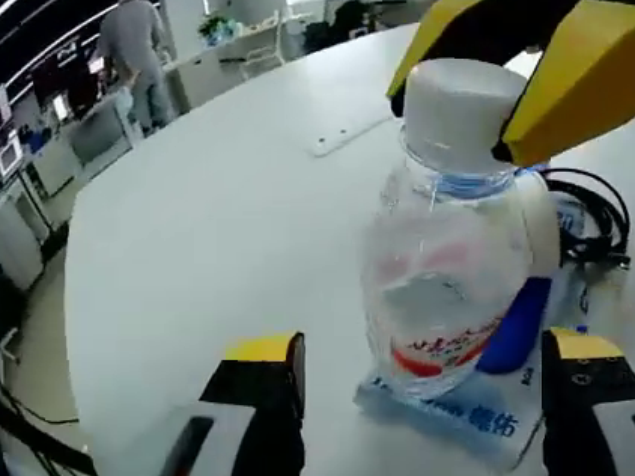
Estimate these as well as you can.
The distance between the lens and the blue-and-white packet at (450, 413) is 0.156 m.
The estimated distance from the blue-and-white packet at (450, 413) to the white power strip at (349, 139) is 0.364 m.
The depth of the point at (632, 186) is 0.210 m.
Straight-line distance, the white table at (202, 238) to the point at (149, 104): 2.332 m.
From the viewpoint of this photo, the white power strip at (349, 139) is 0.426 m away.
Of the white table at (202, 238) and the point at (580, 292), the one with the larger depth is the white table at (202, 238).
